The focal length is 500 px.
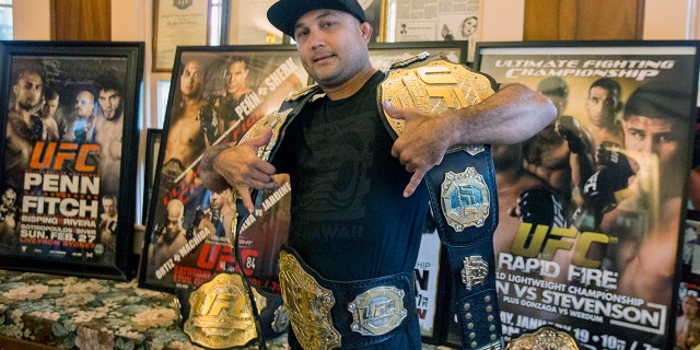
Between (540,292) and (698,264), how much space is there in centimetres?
42

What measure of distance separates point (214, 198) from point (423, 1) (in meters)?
1.13

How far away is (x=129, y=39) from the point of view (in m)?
2.28

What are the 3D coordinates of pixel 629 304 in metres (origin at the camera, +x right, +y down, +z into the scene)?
(0.78, 0.36, 1.39)

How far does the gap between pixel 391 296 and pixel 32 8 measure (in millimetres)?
2434

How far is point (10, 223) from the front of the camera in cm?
230

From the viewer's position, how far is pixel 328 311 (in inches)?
41.1

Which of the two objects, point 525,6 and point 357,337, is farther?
point 525,6

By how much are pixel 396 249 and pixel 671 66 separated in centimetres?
98

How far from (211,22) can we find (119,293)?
1.23 meters

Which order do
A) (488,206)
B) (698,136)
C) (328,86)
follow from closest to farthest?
(488,206) → (328,86) → (698,136)

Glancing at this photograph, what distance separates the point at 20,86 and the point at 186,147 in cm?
92

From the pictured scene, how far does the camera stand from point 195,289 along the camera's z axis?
5.96ft

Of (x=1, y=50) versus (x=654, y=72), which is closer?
(x=654, y=72)

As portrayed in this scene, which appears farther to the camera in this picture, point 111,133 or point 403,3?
point 111,133

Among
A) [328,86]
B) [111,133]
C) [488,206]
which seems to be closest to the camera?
[488,206]

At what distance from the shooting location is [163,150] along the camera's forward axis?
2.14 meters

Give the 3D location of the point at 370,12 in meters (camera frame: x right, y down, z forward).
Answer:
(0.08, -0.62, 1.90)

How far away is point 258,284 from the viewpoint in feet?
6.18

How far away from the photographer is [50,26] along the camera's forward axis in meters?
2.44

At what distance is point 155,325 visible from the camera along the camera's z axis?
5.80ft

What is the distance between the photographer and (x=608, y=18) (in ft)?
5.16

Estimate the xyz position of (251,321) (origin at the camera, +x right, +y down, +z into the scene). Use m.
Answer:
(-0.34, 0.51, 1.72)
